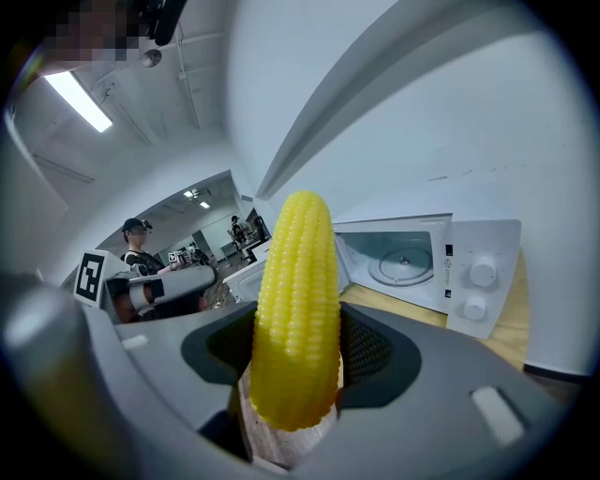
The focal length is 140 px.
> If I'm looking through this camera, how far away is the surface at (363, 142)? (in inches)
~22 inches
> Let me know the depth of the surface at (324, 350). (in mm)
~66 millimetres
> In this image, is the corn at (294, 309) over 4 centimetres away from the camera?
yes
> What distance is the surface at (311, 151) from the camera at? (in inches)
~34 inches
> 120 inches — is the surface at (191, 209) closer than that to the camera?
no
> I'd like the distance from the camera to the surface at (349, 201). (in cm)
~82 centimetres
